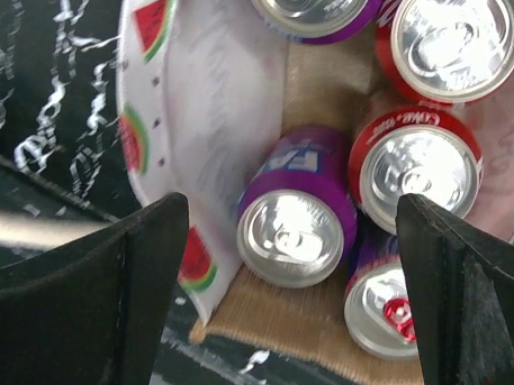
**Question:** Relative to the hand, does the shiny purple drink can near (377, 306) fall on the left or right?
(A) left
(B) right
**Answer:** (B)

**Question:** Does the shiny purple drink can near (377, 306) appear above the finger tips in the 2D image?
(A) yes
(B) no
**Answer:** (B)

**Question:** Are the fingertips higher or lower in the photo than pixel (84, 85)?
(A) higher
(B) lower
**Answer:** (B)

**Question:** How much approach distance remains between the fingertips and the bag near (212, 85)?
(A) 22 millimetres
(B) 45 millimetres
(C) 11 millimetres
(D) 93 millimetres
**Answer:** (D)

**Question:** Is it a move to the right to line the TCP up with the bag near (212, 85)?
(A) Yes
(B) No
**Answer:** (B)

